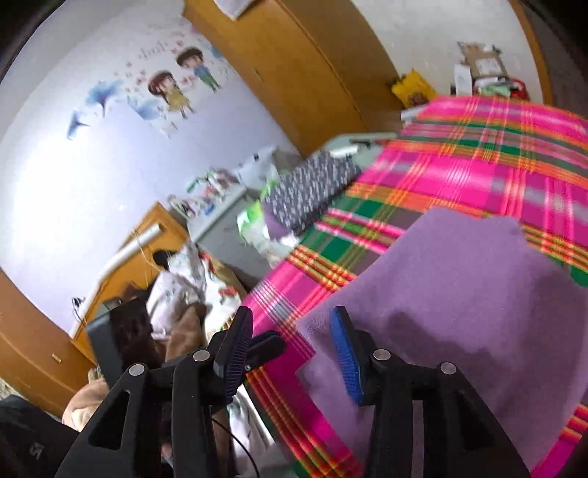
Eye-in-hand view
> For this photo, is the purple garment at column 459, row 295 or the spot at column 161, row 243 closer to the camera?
purple garment at column 459, row 295
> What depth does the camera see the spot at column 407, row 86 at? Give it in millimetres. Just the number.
912
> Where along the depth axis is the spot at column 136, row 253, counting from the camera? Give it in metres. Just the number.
1.218
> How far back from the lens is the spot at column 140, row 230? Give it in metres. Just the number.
1.227
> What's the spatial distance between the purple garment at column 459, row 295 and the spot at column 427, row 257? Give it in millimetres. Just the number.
45
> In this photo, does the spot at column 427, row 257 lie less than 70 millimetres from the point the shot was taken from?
no
